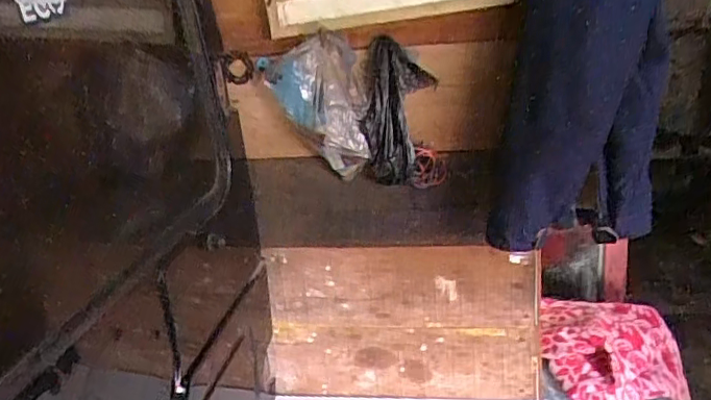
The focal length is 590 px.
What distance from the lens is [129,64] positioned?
0.98 meters

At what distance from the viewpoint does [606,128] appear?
88.8 cm

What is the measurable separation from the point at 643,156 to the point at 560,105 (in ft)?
0.59

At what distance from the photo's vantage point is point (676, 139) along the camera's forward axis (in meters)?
2.38

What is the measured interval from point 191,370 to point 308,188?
18.42 inches

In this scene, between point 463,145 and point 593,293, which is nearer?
point 463,145

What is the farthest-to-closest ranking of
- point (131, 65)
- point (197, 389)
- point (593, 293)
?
1. point (593, 293)
2. point (197, 389)
3. point (131, 65)

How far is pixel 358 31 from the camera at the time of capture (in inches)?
39.39

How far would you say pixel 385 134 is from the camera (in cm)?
98.6

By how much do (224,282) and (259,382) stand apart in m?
0.24

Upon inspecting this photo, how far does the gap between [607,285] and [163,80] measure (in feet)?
7.06

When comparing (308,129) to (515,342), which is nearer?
(308,129)

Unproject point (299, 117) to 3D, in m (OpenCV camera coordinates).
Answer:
(-0.098, -0.145, 1.028)

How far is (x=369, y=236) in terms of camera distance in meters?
1.16

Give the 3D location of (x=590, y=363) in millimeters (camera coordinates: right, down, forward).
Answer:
(729, 506, 1817)

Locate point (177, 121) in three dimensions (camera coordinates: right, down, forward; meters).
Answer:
(-0.306, -0.135, 1.008)

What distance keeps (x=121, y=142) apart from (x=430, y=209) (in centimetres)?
56.1

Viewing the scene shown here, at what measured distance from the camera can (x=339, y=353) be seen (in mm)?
1211

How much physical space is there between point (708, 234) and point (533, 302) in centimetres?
167.0

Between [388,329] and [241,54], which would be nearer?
[241,54]

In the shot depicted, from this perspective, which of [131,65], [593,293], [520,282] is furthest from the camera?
[593,293]

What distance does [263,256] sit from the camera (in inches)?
45.40

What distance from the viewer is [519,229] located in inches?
37.67
